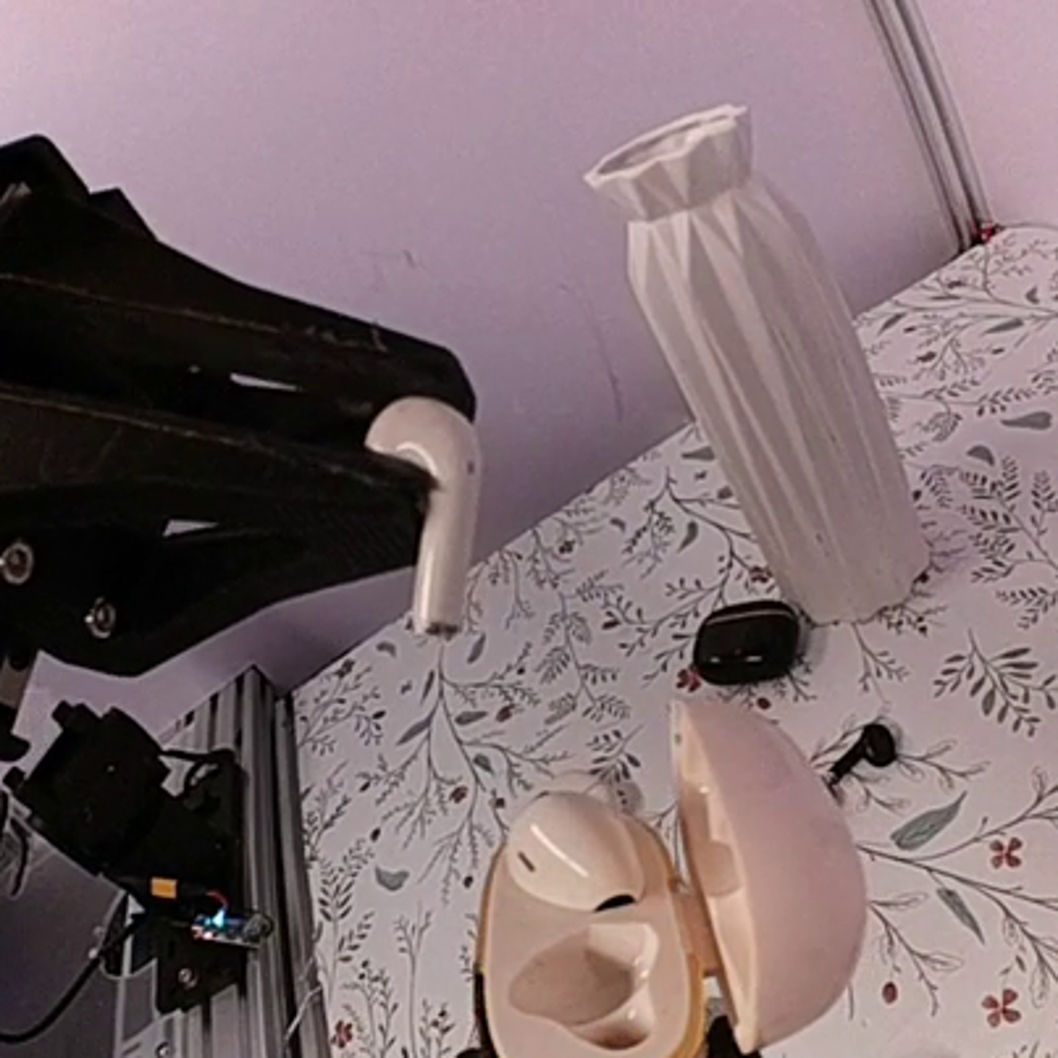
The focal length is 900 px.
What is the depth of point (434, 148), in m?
0.557
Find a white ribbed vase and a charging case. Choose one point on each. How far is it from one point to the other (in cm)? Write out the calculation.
White ribbed vase: pixel (731, 276), depth ≈ 31.8 cm
Charging case: pixel (589, 996), depth ≈ 8.5 cm
Offset in the image plane ≈ 17.6 cm
Depth offset = 31.8 - 8.5 = 23.3 cm
Total distance = √(offset in the image plane² + depth offset²) = √(17.6² + 23.3²) = 29.2 cm
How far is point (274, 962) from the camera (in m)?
0.450
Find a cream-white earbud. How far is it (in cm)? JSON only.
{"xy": [421, 431], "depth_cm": 10.6}
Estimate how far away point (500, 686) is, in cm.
53.1
